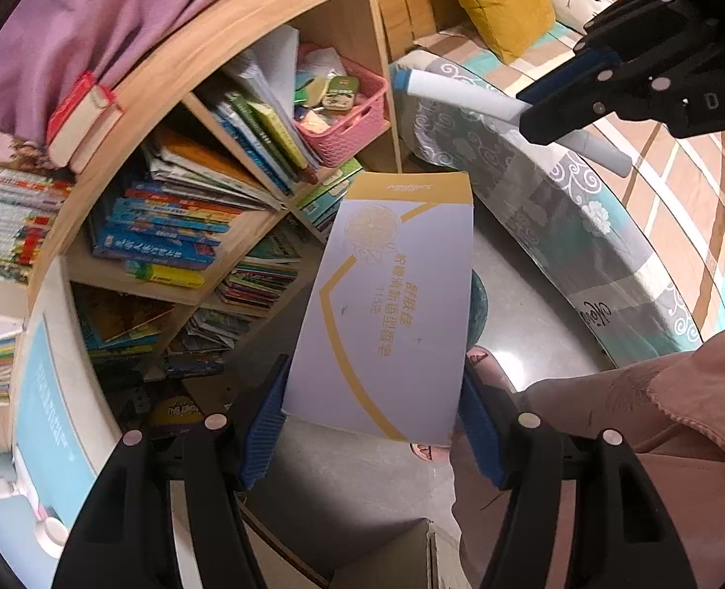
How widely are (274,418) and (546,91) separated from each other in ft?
0.555

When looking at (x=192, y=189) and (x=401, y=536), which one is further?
(x=401, y=536)

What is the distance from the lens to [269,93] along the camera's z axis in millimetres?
354

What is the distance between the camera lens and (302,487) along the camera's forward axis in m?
0.833

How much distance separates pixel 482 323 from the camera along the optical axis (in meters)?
0.598

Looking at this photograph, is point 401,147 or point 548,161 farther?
point 401,147

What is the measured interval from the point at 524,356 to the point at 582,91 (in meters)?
0.885

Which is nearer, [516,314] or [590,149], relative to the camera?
[590,149]

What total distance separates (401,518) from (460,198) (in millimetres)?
1011

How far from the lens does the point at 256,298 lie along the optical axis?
0.831 metres

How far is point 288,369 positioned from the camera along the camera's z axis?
0.104 metres

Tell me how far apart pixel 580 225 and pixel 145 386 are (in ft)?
3.668

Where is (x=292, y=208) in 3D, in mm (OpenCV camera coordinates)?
(-145, -176, 598)

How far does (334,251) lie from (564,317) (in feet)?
3.084

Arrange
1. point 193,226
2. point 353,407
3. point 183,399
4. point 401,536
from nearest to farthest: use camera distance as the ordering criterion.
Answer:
point 353,407 → point 193,226 → point 183,399 → point 401,536

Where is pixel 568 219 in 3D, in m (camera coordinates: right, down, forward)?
(0.409, -0.149, 0.490)

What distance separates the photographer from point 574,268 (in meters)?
0.580

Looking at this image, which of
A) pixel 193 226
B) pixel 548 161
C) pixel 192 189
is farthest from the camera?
pixel 193 226

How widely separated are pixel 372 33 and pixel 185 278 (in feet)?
1.857

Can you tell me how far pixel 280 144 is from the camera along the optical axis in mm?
453

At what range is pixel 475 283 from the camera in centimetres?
60.8

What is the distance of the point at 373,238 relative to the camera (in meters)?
0.120

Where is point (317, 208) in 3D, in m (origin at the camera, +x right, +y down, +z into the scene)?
(-0.113, -0.213, 0.728)
